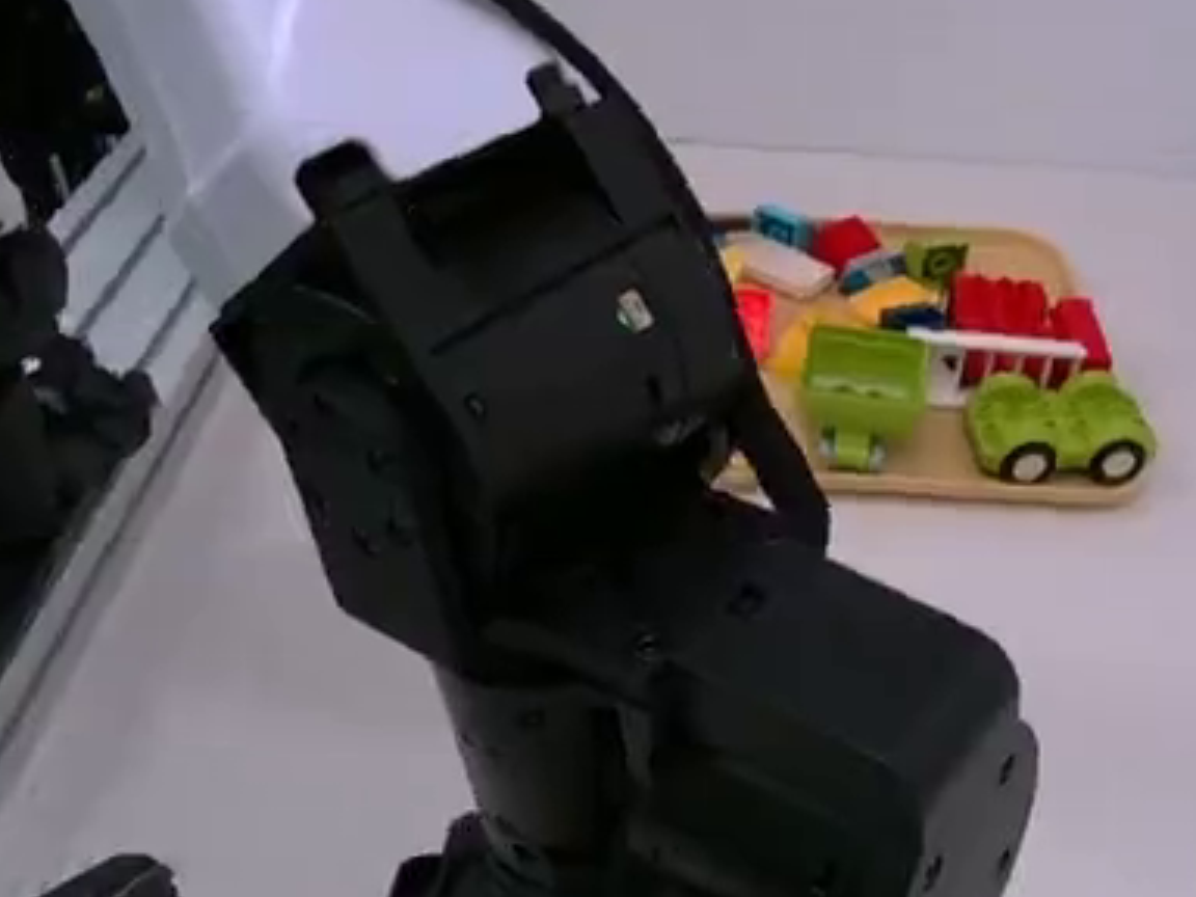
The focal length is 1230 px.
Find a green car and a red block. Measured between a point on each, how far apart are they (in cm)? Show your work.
Green car: pixel (1085, 428), depth ≈ 63.3 cm
Red block: pixel (842, 238), depth ≈ 76.9 cm
Offset across the image ≈ 17.0 cm
Depth offset = 76.9 - 63.3 = 13.6 cm
Distance = √(offset across the image² + depth offset²) = √(17.0² + 13.6²) = 21.8 cm
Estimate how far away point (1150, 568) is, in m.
0.602
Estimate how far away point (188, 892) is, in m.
0.432
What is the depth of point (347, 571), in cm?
22.4
